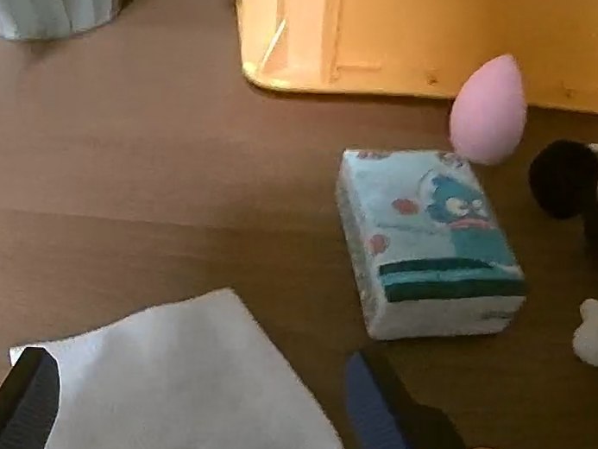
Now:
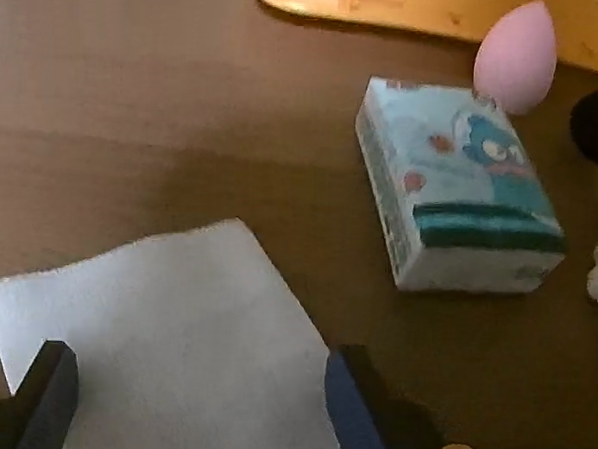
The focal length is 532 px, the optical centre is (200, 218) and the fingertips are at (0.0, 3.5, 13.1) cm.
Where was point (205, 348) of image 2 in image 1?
[199, 398]
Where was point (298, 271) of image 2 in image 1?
[282, 329]
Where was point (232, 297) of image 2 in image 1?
[223, 354]
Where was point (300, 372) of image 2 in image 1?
[283, 413]
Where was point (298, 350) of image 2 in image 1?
[281, 395]
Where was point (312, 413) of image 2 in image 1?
[294, 447]
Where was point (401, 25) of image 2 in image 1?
[379, 91]
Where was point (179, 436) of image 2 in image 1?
out of view
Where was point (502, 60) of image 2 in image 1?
[474, 116]
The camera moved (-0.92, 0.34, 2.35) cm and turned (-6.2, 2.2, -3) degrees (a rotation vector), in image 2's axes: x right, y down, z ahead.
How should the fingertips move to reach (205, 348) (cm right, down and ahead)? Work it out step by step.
Same point in image 1: (199, 398)
Lens distortion: small
Without the rotation = (199, 398) rotated by (6.2, -2.2, 3) degrees = (171, 335)
Shift in x = 171 - 205 = -34 px
Pixels from centre = 171 - 200 = -29 px
Depth = (focal length · move right - pixels from centre · move ahead) / shift = (532 · (-0.92) - (-29) · 2.35) / (-34) = (-489.44 - (-68.15)) / (-34) = -421.29 / (-34) = 12.4 cm
Right of the camera = (x - centre x) · depth / focal length = (205 - 200) · 12.4 / 532 = 0.1 cm
Down from the camera = (y - centre y) · depth / focal length = (348 - 218) · 12.4 / 532 = 3.0 cm
From the fingertips = (right, down, depth) - fingertips = (0.1, 3.0, 12.4) - (0.0, 3.5, 13.1) = (0.1, -0.5, -0.7) cm
Would the fingertips close on that exact spot? yes
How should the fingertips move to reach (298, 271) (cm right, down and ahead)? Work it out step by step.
Same point in image 1: (282, 329)
Lens distortion: small
Without the rotation = (282, 329) rotated by (6.2, -2.2, 3) degrees = (256, 273)
Shift in x = 256 - 298 = -42 px
Pixels from centre = 256 - 200 = 56 px
Depth = (focal length · move right - pixels from centre · move ahead) / shift = (532 · (-0.92) - 56 · 2.35) / (-42) = (-489.44 - 131.6) / (-42) = -621.04 / (-42) = 14.8 cm
Right of the camera = (x - centre x) · depth / focal length = (298 - 200) · 14.8 / 532 = 2.7 cm
Down from the camera = (y - centre y) · depth / focal length = (271 - 218) · 14.8 / 532 = 1.5 cm
From the fingertips = (right, down, depth) - fingertips = (2.7, 1.5, 14.8) - (0.0, 3.5, 13.1) = (2.7, -2.0, 1.7) cm
Would the fingertips close on that exact spot? no
